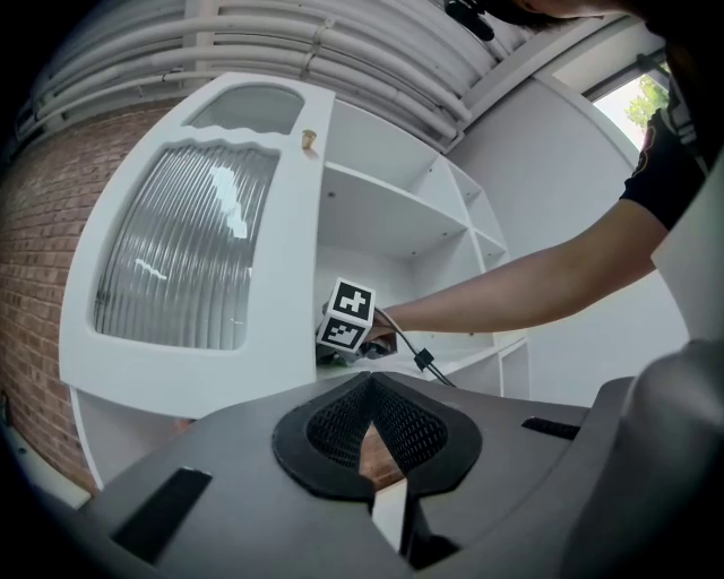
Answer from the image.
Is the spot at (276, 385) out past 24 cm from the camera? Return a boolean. false
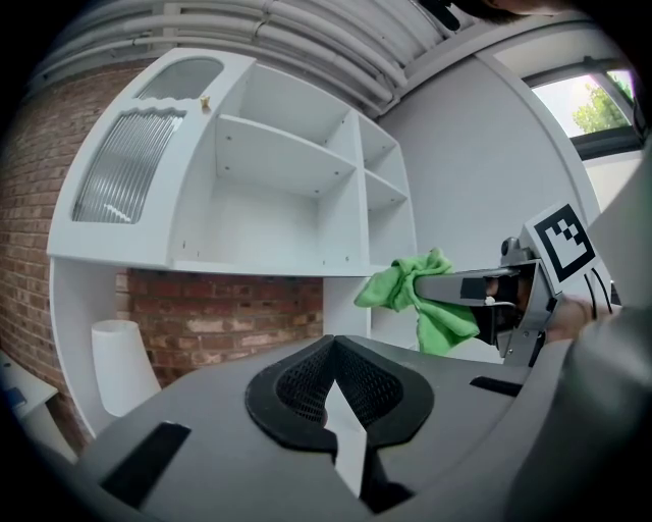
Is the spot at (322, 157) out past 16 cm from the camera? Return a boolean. true
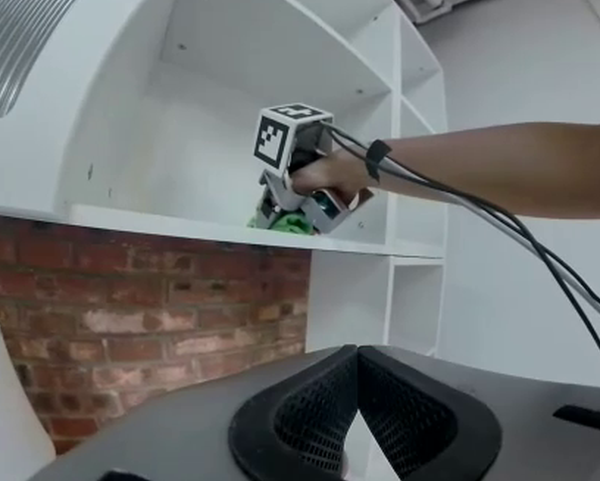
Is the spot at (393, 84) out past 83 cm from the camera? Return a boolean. false
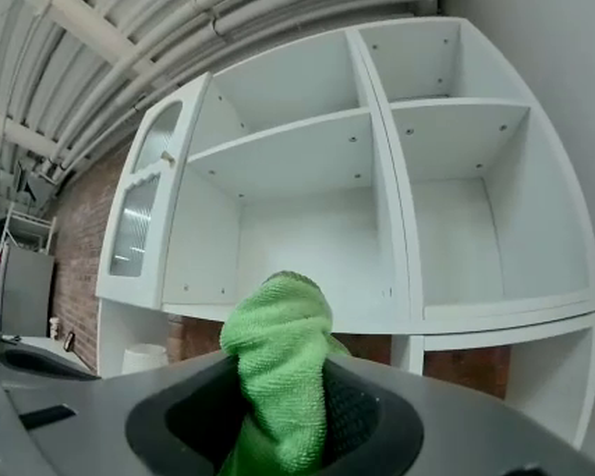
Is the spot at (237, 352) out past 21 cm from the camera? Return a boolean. false
